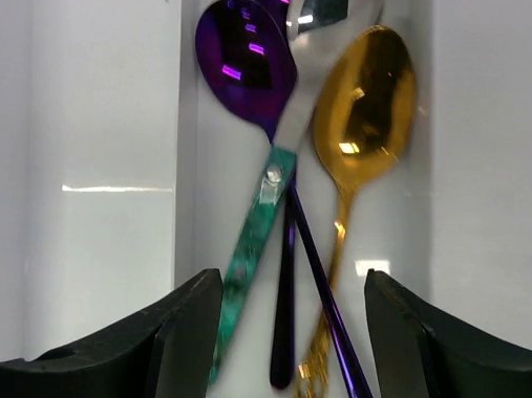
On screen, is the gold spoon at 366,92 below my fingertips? No.
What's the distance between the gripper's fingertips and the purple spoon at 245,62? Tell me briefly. 9.5 cm in a straight line.
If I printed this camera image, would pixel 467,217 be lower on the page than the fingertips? No.
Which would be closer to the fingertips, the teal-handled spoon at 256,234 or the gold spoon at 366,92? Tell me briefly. The teal-handled spoon — that one's closer.
